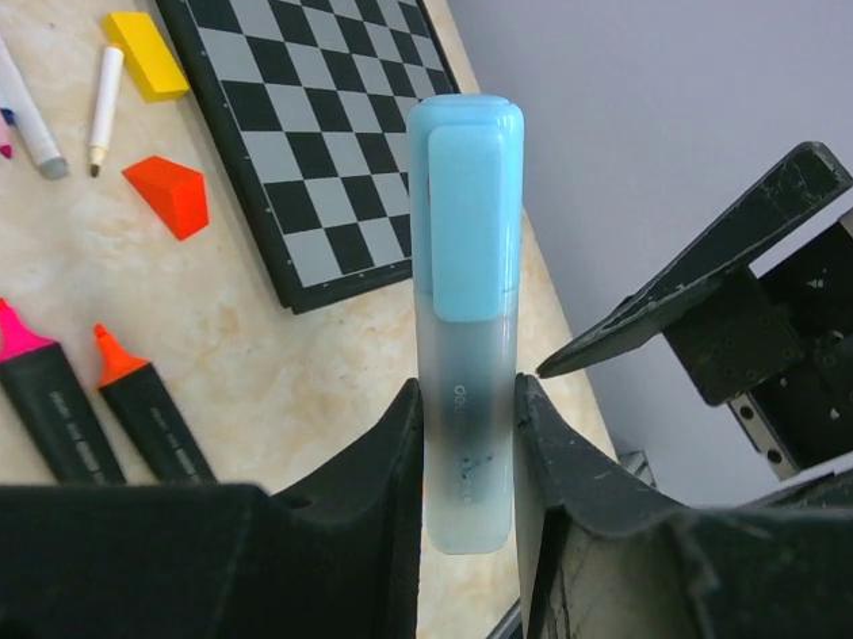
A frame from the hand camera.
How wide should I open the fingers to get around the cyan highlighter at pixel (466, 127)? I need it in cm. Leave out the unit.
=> 2
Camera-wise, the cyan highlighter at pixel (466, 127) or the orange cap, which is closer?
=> cyan highlighter
